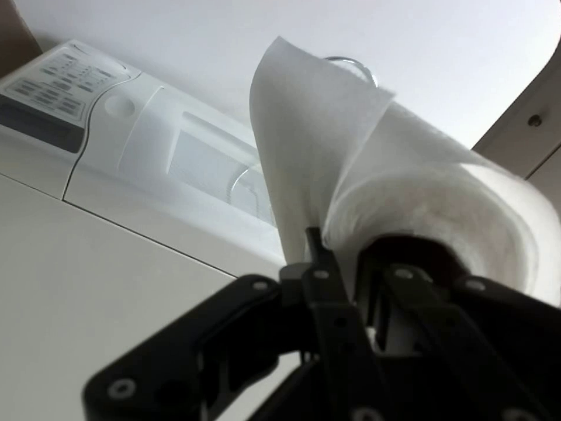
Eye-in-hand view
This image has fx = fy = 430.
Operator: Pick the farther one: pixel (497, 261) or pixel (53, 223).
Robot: pixel (53, 223)
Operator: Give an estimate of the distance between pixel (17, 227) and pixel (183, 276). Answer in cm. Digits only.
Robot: 14.5
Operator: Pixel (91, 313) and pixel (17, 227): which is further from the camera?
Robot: pixel (91, 313)
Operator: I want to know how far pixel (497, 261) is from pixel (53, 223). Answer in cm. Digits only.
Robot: 32.7
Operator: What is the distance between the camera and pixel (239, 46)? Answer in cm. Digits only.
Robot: 58.0
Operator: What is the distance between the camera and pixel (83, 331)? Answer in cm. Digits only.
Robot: 41.5
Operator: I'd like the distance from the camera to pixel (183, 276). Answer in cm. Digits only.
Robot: 39.1
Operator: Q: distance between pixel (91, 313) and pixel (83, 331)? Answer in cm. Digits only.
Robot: 2.6
